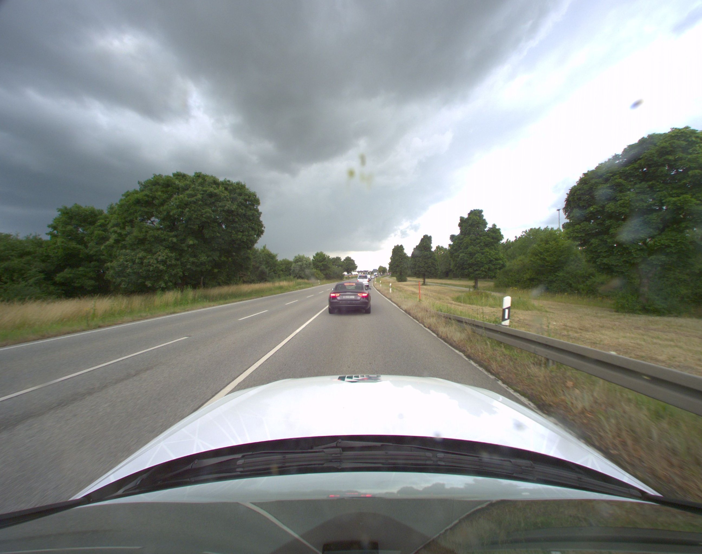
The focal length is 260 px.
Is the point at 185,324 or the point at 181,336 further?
the point at 185,324

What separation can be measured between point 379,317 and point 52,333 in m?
9.93

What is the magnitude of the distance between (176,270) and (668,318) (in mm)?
29376

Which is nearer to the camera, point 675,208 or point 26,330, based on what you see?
point 26,330

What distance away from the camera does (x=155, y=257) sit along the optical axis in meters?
17.5

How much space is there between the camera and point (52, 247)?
23.1 metres

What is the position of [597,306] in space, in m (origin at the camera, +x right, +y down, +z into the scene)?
(17.44, 2.25, 19.01)

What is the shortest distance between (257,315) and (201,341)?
192 inches

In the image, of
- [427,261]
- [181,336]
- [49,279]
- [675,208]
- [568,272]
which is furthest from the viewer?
[427,261]

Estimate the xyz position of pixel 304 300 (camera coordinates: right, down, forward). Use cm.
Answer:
(-367, 176, 1857)

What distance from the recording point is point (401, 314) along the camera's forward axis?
10908 millimetres

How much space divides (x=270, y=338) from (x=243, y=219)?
17161 mm

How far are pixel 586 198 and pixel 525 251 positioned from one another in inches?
1336

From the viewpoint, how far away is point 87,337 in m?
7.21

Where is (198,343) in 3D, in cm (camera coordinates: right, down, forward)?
(-384, 163, 642)

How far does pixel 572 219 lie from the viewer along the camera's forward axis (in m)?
16.4

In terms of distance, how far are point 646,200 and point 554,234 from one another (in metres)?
22.6

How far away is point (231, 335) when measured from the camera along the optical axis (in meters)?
7.21

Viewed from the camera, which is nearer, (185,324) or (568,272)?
(185,324)

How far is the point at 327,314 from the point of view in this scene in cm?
1124

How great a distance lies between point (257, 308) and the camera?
13.9m

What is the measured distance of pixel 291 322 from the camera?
30.2 feet

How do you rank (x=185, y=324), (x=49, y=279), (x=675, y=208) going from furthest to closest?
1. (x=49, y=279)
2. (x=675, y=208)
3. (x=185, y=324)
